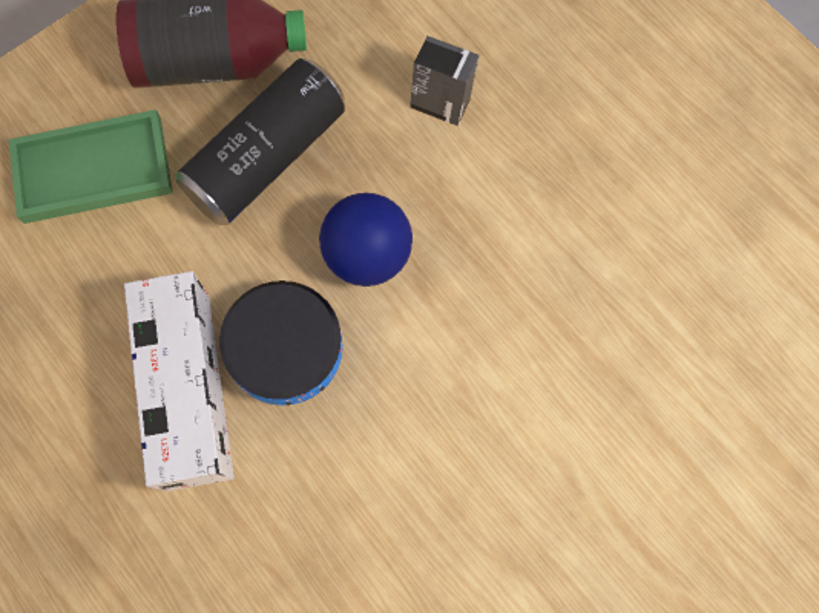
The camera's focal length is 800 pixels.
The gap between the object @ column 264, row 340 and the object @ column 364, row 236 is 0.02 m.
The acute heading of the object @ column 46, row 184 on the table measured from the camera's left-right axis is 13 degrees.
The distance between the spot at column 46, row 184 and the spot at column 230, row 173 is 0.16 m.
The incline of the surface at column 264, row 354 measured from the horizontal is 0 degrees.
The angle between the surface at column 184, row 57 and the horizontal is 58 degrees.
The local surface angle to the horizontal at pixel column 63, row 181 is 0 degrees.
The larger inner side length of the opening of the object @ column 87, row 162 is 0.11 m.
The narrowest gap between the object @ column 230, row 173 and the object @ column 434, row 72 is 0.05 m.
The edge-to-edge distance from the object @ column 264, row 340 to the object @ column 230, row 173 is 0.06 m.
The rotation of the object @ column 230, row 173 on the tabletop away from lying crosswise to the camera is 48 degrees.
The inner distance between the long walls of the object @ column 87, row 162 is 0.06 m.
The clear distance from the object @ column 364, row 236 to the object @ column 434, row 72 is 0.09 m.
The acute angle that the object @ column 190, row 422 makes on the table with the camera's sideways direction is 79 degrees.
